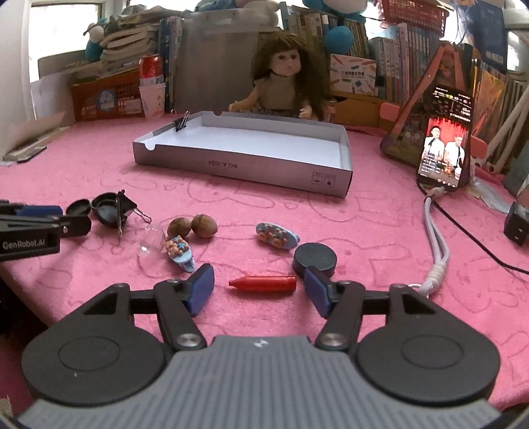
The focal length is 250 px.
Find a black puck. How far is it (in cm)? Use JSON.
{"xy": [318, 255], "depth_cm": 17.9}
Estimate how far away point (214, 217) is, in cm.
23.7
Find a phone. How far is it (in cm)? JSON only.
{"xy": [445, 158], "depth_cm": 30.3}
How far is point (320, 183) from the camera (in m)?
0.277
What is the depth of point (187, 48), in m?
0.555
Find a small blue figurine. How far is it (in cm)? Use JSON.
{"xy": [272, 234], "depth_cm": 20.4}
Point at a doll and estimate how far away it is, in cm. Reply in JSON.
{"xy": [289, 76], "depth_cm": 48.0}
